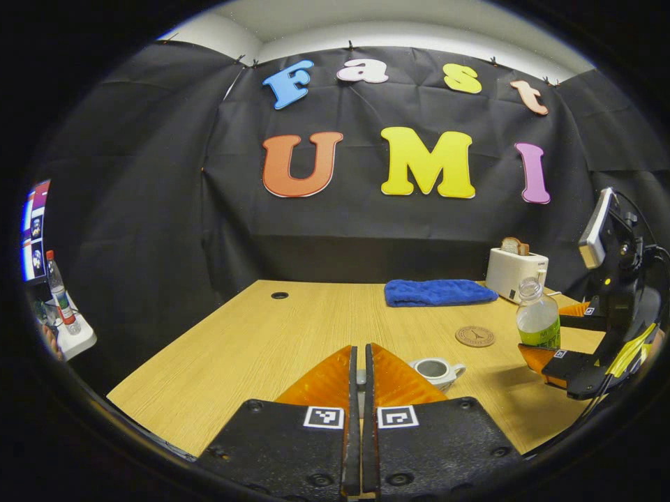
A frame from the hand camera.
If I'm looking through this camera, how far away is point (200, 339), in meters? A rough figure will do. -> Approximately 0.36 meters.
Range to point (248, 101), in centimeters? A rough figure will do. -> Approximately 70 centimeters.
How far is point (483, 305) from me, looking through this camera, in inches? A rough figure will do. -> Approximately 19 inches.
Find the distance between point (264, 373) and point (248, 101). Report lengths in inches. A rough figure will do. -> Approximately 42 inches.
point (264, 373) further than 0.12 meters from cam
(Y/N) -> Y.
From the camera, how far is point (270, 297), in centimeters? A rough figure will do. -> Approximately 62 centimeters.
